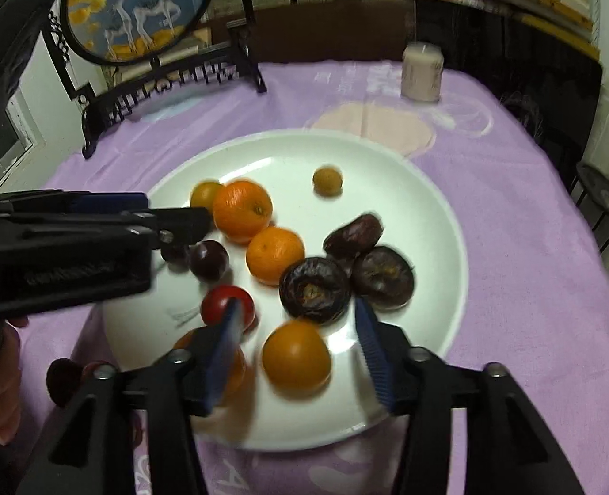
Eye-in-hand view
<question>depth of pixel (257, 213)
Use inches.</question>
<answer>7.3 inches.</answer>
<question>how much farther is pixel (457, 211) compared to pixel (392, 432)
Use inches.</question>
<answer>3.4 inches.</answer>
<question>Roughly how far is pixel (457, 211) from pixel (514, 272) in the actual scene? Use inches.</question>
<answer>2.9 inches.</answer>
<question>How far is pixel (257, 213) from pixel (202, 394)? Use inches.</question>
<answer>5.4 inches.</answer>
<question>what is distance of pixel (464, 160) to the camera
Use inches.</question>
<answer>9.7 inches.</answer>
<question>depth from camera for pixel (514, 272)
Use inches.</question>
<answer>6.4 inches.</answer>
